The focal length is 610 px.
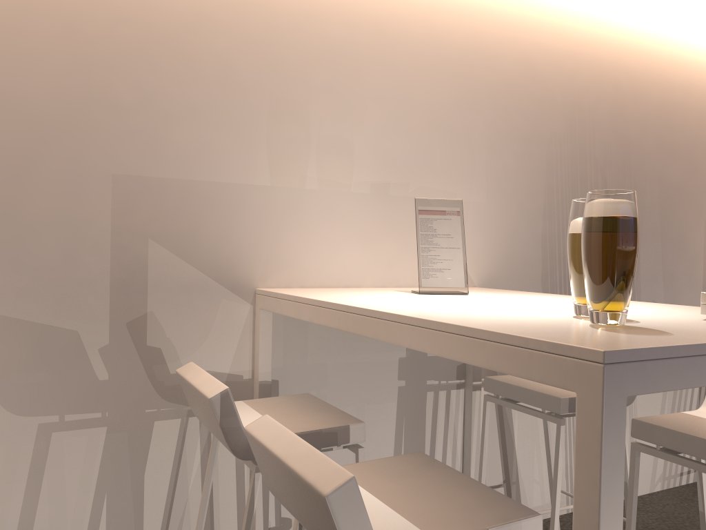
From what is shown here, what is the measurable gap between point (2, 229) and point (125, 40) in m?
0.70

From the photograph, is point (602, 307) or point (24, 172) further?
point (24, 172)

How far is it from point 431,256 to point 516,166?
90 cm

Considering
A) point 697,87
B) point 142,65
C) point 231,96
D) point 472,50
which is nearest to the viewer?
point 142,65

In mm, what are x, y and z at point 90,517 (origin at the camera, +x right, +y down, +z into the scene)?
(-834, 803, 1943)

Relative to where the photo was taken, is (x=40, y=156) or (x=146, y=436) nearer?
(x=40, y=156)

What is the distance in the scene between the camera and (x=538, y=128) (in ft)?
9.15

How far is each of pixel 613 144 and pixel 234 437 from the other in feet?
7.91

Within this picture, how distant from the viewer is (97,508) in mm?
1953

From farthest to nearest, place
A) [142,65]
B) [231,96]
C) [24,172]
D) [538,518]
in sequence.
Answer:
1. [231,96]
2. [142,65]
3. [24,172]
4. [538,518]

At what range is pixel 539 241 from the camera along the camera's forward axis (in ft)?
9.22

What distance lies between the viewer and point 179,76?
6.69 ft

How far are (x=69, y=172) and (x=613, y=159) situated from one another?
2463mm

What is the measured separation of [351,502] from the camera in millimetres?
932

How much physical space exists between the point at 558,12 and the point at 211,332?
213 cm

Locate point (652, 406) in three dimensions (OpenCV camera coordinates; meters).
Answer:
(1.57, 0.74, 3.21)

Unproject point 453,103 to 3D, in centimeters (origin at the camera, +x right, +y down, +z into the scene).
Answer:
(42, -68, 257)

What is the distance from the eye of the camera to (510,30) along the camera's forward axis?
270 cm

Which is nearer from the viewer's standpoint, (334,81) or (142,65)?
(142,65)

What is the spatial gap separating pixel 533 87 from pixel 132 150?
178cm

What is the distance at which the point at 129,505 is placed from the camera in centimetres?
200

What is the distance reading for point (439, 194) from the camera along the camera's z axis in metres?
2.54

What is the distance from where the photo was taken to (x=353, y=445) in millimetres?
1734
